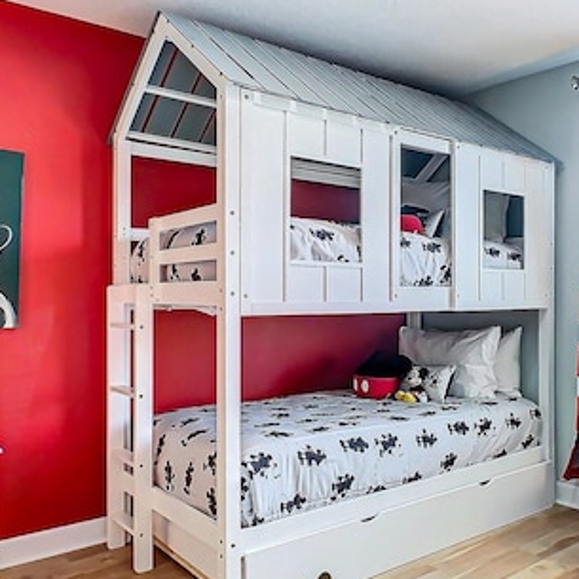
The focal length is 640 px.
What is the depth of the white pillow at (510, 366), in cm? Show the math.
Opposite edges: (514, 327), (511, 397)
Physical size ≈ 39.5 cm
Size in pixels = √((514 − 511)² + (397 − 327)²) = 70 px
Depth = focal length × physical size ÷ size in pixels = 640 × 39.5 ÷ 70 = 361.1 cm
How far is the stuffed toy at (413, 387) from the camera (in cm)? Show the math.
Opposite edges: (412, 366), (412, 403)
Physical size ≈ 20.5 cm
Size in pixels = 403 − 366 = 37 px
Depth = focal length × physical size ÷ size in pixels = 640 × 20.5 ÷ 37 = 354.6 cm
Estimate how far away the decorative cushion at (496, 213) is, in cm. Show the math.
Opposite edges: (497, 192), (492, 241)
Physical size ≈ 27.2 cm
Size in pixels = √((497 − 492)² + (241 − 192)²) = 49 px
Depth = focal length × physical size ÷ size in pixels = 640 × 27.2 ÷ 49 = 355.3 cm
